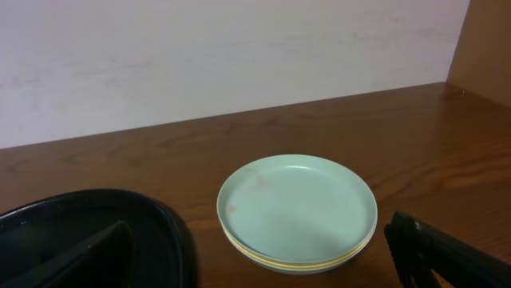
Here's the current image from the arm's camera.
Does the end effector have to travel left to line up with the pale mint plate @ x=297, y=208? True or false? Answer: False.
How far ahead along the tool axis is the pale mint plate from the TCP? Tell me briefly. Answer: About 196 millimeters, forward only.
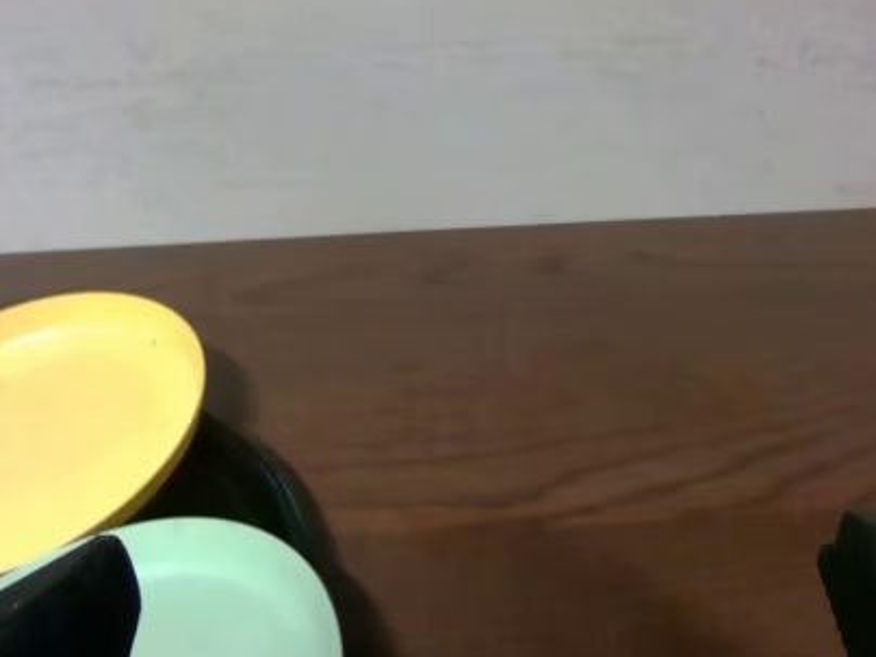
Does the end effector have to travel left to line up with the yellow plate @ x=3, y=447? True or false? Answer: True.
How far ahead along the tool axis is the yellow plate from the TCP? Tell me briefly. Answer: About 222 millimeters, forward only.
